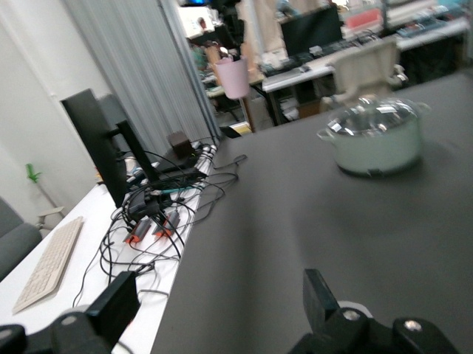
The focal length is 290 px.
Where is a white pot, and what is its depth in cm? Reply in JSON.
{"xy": [385, 145], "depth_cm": 73.8}
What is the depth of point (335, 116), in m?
0.876
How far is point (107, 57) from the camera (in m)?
2.409
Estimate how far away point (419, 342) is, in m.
0.088
